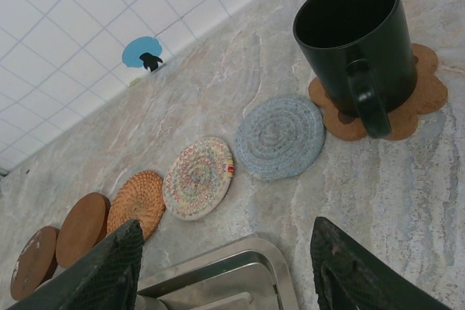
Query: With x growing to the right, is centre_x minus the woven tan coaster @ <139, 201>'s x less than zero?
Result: No.
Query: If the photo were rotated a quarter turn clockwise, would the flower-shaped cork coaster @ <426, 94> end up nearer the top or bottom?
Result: Bottom.
